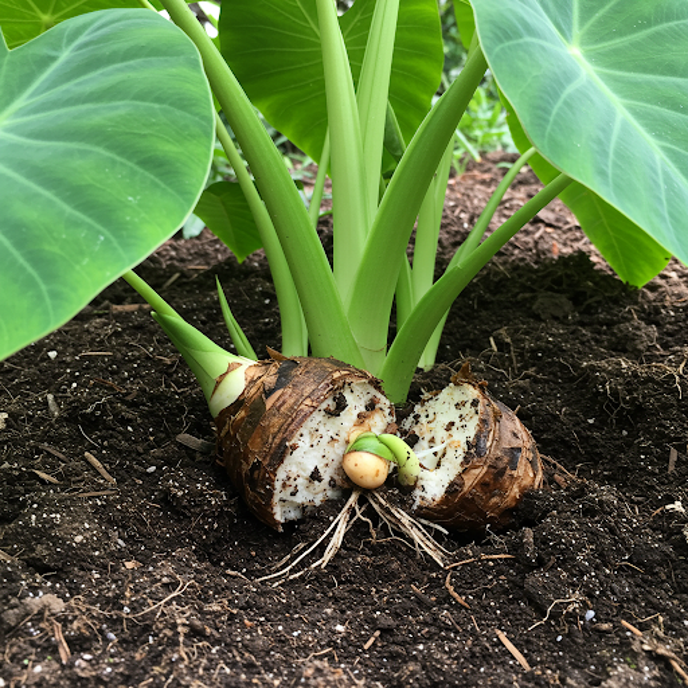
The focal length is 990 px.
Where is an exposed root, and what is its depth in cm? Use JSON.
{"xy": [348, 522], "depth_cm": 60.8}
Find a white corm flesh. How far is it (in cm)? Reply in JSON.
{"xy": [327, 449], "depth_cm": 61.2}
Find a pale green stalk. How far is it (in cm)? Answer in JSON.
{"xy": [405, 215], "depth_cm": 62.9}
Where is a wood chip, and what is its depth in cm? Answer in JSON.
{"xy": [481, 559], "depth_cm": 59.1}
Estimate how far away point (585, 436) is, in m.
0.703
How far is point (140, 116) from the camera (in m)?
0.522
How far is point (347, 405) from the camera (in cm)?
62.0
